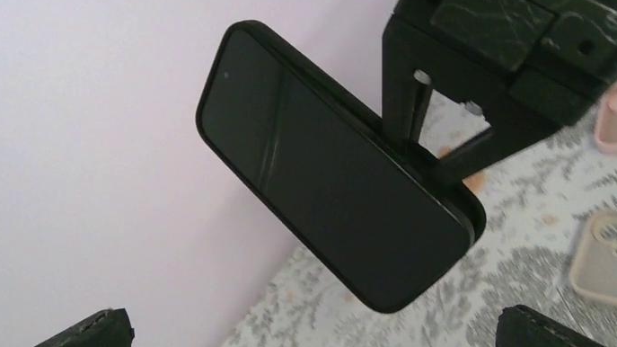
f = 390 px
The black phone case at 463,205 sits 0.10 m from the gripper's fingertips.
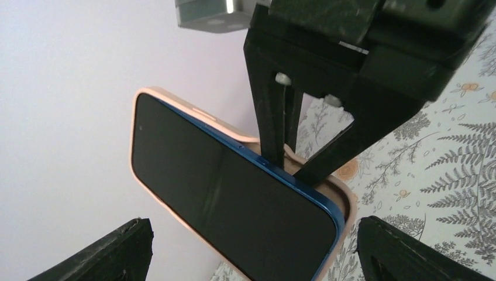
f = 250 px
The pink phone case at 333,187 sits 0.04 m from the gripper's fingertips.
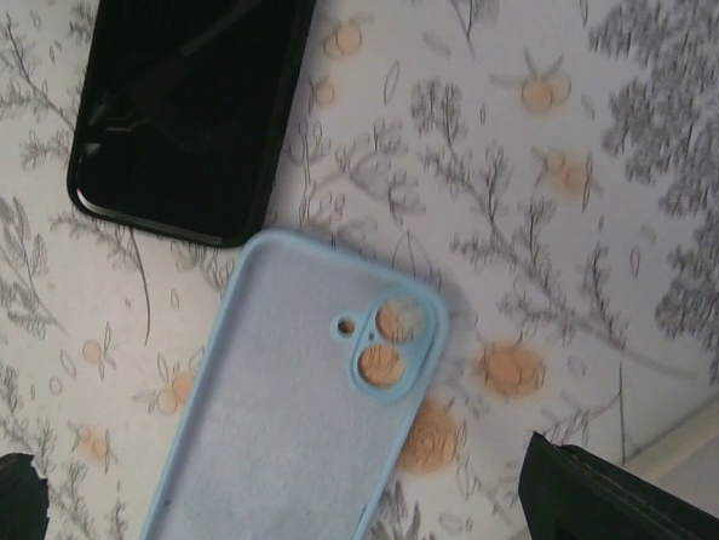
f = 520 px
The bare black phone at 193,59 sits 0.15 m from the gripper's fingertips.
